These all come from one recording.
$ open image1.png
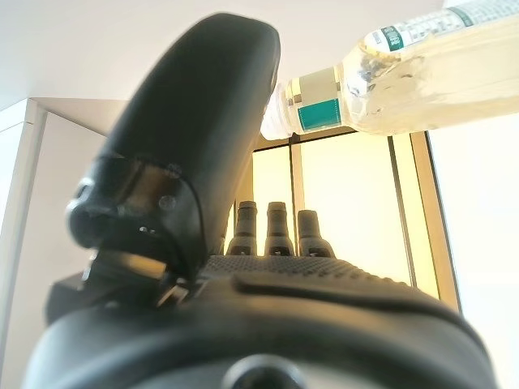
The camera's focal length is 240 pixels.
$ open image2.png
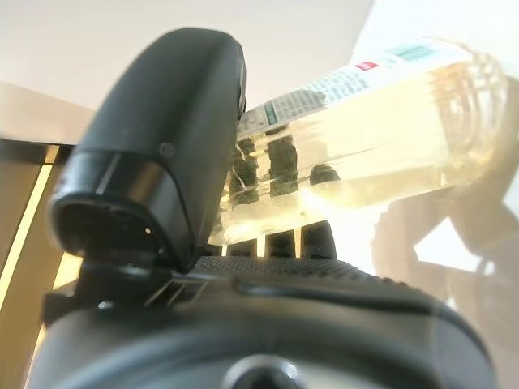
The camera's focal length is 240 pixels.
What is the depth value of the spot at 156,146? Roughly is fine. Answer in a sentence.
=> The camera is 2 inches from the spot at 156,146.
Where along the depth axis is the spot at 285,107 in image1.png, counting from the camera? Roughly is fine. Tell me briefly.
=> Maybe 8 inches.
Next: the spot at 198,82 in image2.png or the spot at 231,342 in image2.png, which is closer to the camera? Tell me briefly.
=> The spot at 231,342 in image2.png, I think.
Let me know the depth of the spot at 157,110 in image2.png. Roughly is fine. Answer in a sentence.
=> The spot at 157,110 in image2.png sits about 2 inches away.
